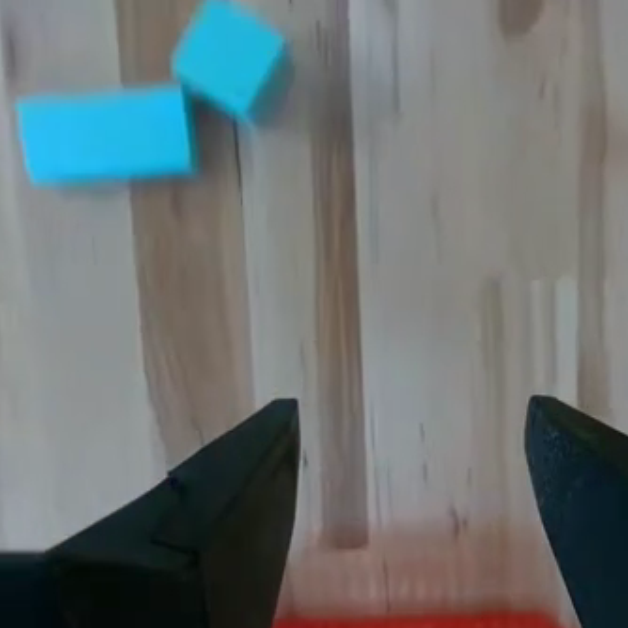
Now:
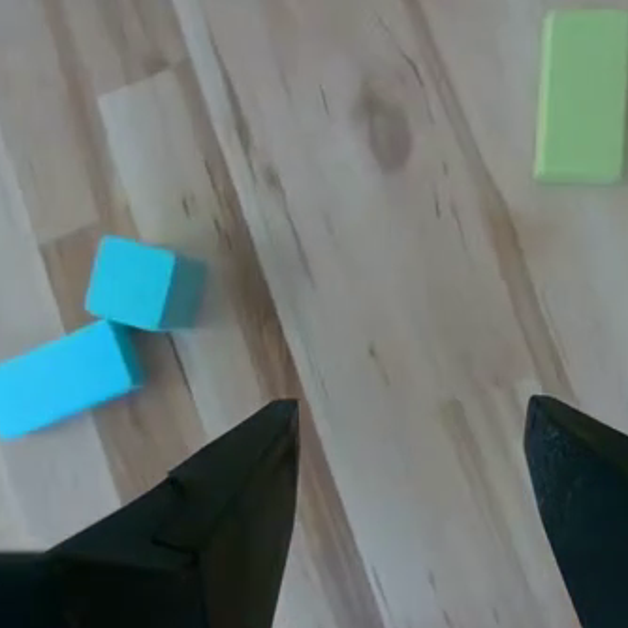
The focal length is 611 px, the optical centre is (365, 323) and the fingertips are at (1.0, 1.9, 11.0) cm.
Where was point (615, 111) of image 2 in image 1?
out of view
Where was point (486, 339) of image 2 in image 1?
[544, 230]
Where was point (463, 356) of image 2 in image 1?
[517, 239]
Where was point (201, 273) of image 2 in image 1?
[291, 74]
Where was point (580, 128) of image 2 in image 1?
out of view
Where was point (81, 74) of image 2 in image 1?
out of view
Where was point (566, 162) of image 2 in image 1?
out of view
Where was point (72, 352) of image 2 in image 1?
[132, 111]
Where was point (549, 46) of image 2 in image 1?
out of view
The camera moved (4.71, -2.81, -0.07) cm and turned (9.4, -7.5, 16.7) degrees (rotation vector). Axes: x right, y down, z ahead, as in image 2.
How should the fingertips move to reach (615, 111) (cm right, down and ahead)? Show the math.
Same point in image 1: out of view, so can't triangulate
Estimated depth ≈ 21.8 cm
Right of the camera = (x - centre x) · depth / focal length = (615 - 365) · 21.8 / 611 = 8.9 cm
Down from the camera = (y - centre y) · depth / focal length = (111 - 323) · 21.8 / 611 = -7.6 cm
From the fingertips = (right, down, depth) - fingertips = (8.9, -7.6, 21.8) - (1.0, 1.9, 11.0) = (7.9, -9.5, 10.8) cm
Would closing now pinch that exact spot? no
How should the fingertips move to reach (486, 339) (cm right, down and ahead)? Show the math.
Same point in image 1: (544, 230)
Lens distortion: small
With the camera's turn undone = (544, 230) rotated by (-9.4, 7.5, -16.7) degrees = (608, 267)
Shift in x = 608 - 486 = 122 px
Pixels from centre = 608 - 365 = 243 px
Depth = (focal length · move right - pixels from centre · move ahead) / shift = (611 · 4.71 - 243 · (-0.07)) / 122 = (2877.81 - (-17.01)) / 122 = 2894.82 / 122 = 23.7 cm
Right of the camera = (x - centre x) · depth / focal length = (486 - 365) · 23.7 / 611 = 4.7 cm
Down from the camera = (y - centre y) · depth / focal length = (339 - 323) · 23.7 / 611 = 0.6 cm
From the fingertips = (right, down, depth) - fingertips = (4.7, 0.6, 23.7) - (1.0, 1.9, 11.0) = (3.7, -1.3, 12.7) cm
Would closing now pinch that exact spot? no
